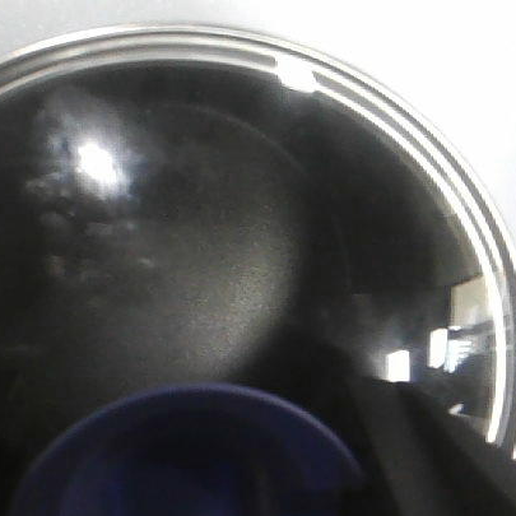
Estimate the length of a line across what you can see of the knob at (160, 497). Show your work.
True size: about 4.9 cm
Edge pixels: (17, 497), (339, 497)
Apparent size = 339 - 17 = 322 px
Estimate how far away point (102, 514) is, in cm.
10.4
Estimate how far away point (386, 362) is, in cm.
20.0
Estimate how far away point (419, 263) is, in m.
0.178
